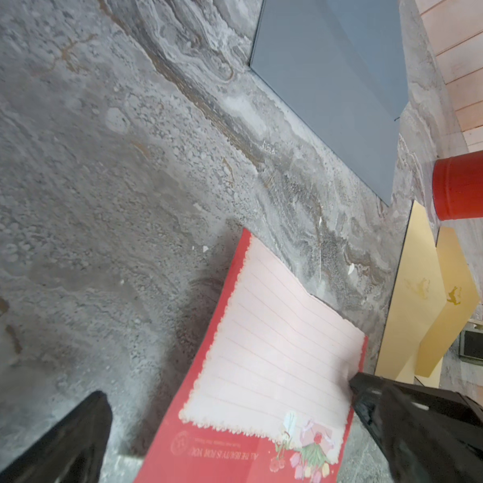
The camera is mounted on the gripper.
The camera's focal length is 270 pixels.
Q1. Looking at the wrist feed, should the fingers be moved up or down to point at the grey envelope?
A1. up

Q2. Which way is the grey envelope from the fingertips, left or right, and how far (centimetres)?
A2. 7.0 right

Q3. Approach-axis distance from fingertips to the grey envelope, please. Measure in centimetres. Leave out the unit.
A3. 20.7

